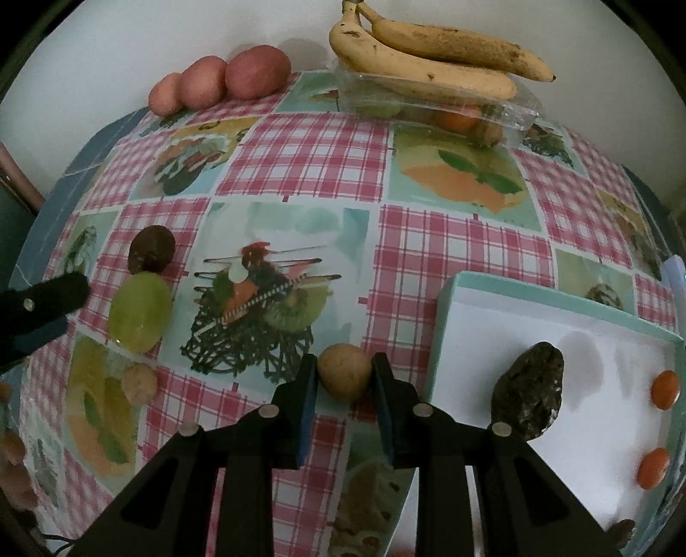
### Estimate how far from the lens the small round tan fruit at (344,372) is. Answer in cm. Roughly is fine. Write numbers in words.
ten centimetres

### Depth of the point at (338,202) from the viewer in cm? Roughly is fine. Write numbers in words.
sixteen centimetres

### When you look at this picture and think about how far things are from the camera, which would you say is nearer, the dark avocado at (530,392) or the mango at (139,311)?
the dark avocado

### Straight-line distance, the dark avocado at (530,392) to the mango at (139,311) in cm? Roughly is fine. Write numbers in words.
twenty centimetres

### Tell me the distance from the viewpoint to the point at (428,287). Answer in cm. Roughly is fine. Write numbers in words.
fourteen centimetres

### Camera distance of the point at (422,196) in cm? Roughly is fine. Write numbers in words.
sixteen centimetres

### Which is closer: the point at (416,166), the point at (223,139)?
the point at (416,166)

